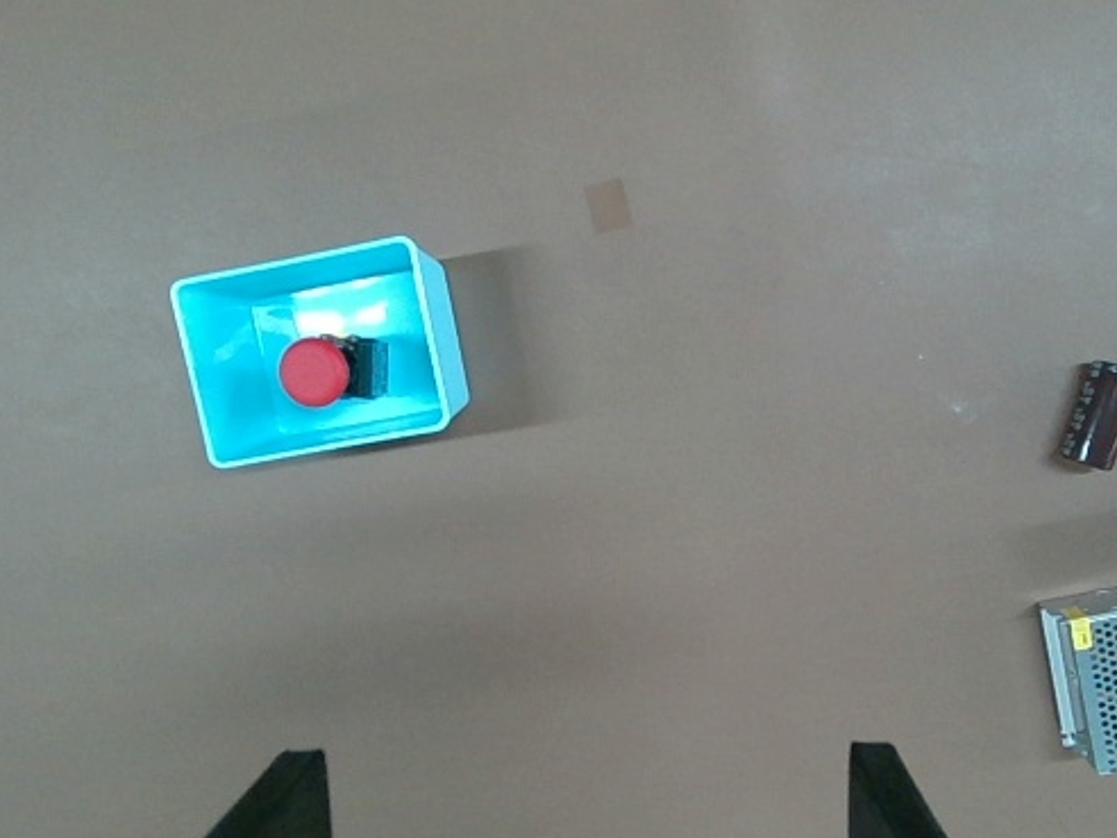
In this photo, of the blue bin near <378, 289> and the red button near <312, 366>, the more distant one is the blue bin.
The distance of the red button near <312, 366> from the blue bin near <378, 289> is about 4 inches.
